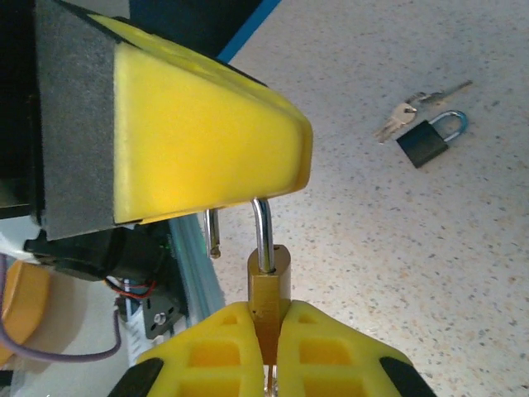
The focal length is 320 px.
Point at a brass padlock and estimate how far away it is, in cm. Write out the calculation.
Position in the image: (269, 262)
Edge pixels: (269, 208), (269, 365)
Apparent span = 365 - 208 = 157 px
Actual span ≈ 3.9 cm
Depth = focal length × actual span / apparent span = 320 × 3.9 / 157 = 7.9 cm
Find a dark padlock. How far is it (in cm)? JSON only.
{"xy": [421, 144], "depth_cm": 25.4}
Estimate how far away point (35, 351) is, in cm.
29.2
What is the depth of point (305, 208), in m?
0.319
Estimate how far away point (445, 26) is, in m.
0.294
